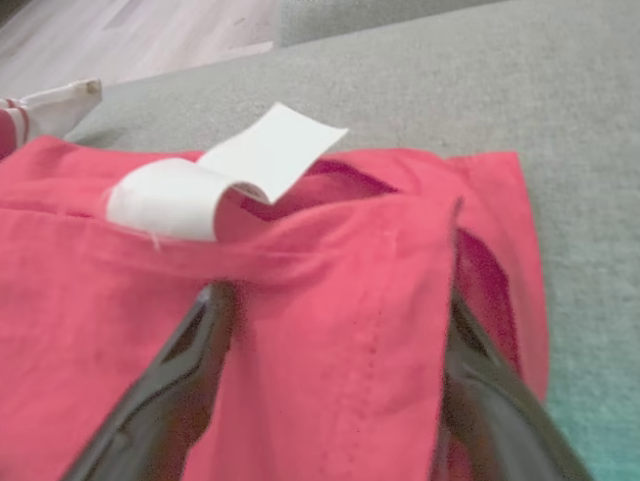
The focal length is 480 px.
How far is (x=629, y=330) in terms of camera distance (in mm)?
104

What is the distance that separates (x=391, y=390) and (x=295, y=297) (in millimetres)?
29

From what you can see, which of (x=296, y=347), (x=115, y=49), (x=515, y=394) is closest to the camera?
(x=515, y=394)

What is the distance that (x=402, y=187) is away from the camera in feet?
0.39

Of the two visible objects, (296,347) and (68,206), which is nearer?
(296,347)

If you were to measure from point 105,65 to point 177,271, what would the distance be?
147.2 cm

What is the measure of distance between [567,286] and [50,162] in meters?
0.16

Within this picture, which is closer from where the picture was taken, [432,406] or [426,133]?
[432,406]

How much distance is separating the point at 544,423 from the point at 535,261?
49 mm

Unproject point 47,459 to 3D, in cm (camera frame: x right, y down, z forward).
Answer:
(-6.0, 4.8, 10.3)

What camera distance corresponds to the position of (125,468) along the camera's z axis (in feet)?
0.22

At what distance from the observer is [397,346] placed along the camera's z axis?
0.09m

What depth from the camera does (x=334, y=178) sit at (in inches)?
5.00

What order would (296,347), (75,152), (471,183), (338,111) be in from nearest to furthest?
1. (296,347)
2. (471,183)
3. (75,152)
4. (338,111)

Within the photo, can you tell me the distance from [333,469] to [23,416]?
0.07 m

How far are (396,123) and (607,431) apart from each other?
4.79 inches

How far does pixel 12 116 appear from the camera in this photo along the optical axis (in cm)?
20.0

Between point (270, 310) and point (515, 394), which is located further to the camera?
point (270, 310)

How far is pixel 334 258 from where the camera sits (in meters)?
0.10

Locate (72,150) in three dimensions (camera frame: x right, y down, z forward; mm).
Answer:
(-86, -31, 169)

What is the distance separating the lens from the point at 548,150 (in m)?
0.15

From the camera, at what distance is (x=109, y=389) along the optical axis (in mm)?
109

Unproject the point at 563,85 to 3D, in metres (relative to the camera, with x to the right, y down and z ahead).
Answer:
(0.084, -0.053, 0.168)
